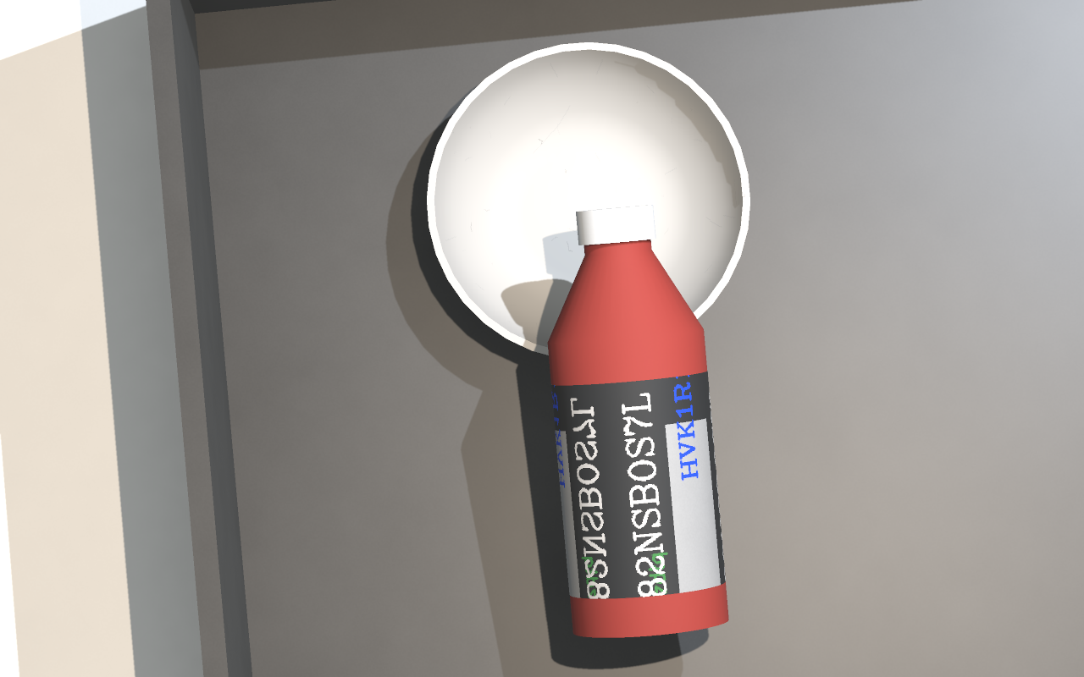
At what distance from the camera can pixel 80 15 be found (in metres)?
1.493

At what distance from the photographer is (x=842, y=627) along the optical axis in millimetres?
1455

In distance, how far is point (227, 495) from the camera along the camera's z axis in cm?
141.4

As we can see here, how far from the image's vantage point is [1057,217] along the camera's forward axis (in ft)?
4.849

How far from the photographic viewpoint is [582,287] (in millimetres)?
1392

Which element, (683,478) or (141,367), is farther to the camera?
(141,367)

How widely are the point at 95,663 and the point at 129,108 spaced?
226 mm

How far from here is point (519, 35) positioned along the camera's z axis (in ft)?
4.884

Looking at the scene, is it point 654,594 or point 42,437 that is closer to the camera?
point 654,594

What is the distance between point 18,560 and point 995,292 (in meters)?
0.409

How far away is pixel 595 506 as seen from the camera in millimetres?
1383

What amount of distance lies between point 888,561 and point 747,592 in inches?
2.29

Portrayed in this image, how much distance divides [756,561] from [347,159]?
0.233 metres

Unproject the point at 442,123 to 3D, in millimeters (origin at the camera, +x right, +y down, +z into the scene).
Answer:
(-41, -88, 1484)

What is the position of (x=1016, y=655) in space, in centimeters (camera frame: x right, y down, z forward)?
(19.0, 12.7, 145.3)

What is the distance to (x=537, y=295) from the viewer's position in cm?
146.6
